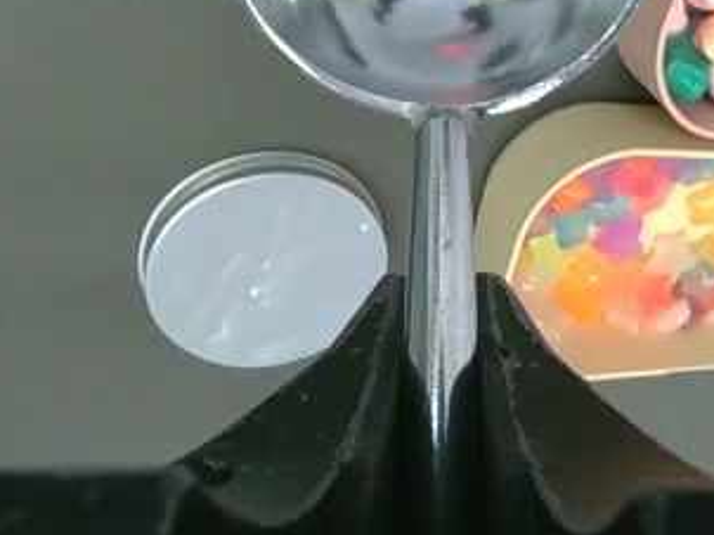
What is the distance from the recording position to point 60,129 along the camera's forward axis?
293mm

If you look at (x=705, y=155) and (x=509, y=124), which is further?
(x=509, y=124)

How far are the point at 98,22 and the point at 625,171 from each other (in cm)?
18.5

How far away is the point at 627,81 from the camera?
326mm

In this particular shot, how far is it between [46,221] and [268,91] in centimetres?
8.3

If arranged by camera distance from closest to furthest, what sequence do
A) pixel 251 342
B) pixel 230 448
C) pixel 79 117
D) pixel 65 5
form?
pixel 230 448 < pixel 65 5 < pixel 79 117 < pixel 251 342

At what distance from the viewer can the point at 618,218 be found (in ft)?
1.133

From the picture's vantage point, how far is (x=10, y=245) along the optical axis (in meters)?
0.314

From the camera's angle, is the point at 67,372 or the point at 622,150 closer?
the point at 622,150

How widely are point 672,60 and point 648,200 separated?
68mm

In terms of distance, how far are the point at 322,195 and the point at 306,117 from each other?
2.7cm

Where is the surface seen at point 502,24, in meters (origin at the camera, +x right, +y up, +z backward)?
(0.019, 0.031, -0.116)

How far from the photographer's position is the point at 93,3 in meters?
0.271

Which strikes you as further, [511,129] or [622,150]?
[511,129]

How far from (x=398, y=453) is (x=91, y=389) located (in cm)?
27.3

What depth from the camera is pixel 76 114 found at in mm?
292

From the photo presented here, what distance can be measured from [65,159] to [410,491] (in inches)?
8.95

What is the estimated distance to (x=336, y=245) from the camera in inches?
13.00

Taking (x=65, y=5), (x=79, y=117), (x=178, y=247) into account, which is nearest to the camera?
(x=65, y=5)

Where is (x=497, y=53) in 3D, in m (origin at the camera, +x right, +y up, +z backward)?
(0.018, 0.028, -0.117)

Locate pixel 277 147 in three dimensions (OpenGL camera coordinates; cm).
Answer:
(-2.6, 4.0, -31.3)

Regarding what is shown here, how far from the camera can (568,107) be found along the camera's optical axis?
1.056 feet

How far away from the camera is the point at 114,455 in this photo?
38.1cm
